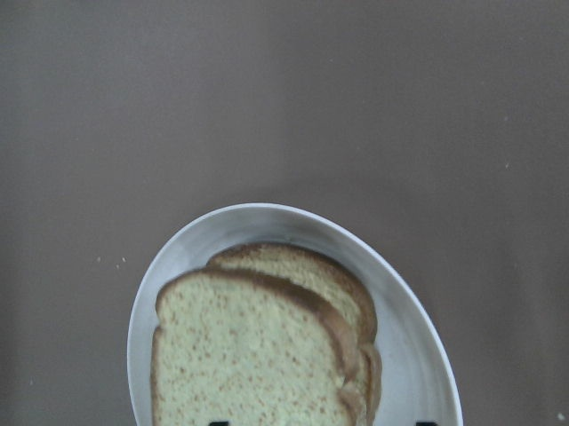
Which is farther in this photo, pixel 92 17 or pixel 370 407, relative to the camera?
pixel 92 17

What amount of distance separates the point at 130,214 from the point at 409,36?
22.0cm

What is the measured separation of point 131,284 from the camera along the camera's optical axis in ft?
1.002

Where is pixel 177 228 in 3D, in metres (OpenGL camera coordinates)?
(-0.074, -0.011, -0.279)

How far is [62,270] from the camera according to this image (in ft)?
1.137

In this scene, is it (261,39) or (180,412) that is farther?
(261,39)

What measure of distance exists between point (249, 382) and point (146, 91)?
0.689 ft

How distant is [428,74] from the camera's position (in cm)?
19.7

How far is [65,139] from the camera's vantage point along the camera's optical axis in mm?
339

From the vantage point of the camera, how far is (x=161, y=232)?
0.287 m

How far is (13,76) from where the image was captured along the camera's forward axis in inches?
14.85

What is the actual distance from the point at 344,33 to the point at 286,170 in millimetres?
79

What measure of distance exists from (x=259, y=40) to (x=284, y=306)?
0.519 feet

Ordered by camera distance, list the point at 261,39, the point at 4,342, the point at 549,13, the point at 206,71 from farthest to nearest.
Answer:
the point at 4,342 > the point at 206,71 > the point at 261,39 > the point at 549,13

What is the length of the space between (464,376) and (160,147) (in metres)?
0.229

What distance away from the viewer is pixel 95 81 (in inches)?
12.54

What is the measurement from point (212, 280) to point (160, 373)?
65 millimetres

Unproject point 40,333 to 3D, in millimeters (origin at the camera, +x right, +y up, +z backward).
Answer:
(-219, -109, -365)

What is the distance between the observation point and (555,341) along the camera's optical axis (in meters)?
0.173

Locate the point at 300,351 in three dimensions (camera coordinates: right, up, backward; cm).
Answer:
(0.6, -5.9, -17.4)

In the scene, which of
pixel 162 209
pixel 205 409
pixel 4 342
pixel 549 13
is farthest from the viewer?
pixel 4 342

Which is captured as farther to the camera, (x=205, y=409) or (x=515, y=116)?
(x=205, y=409)

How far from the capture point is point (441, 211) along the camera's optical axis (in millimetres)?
195
